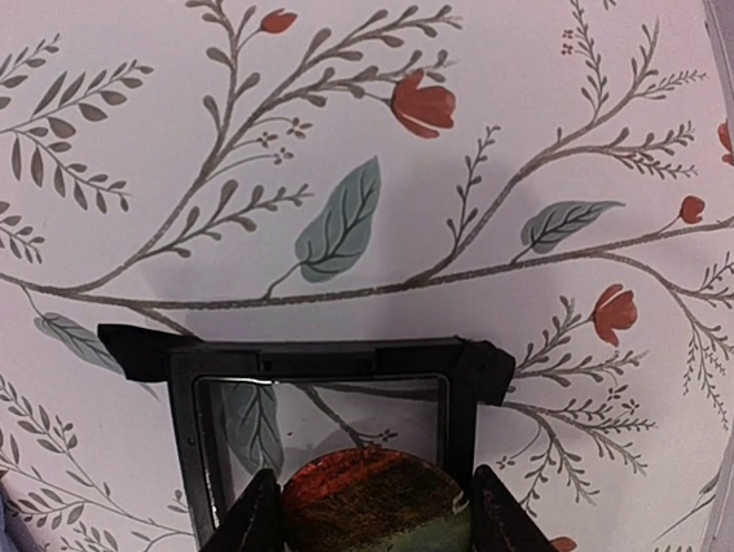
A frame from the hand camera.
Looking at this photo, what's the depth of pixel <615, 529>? About 4 inches.
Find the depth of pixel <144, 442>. That's 4 inches.
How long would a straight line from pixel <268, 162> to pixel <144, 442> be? The distance is about 3 inches.
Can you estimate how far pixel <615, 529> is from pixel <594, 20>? roughly 6 inches
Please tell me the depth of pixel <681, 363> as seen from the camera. 4 inches, roughly.
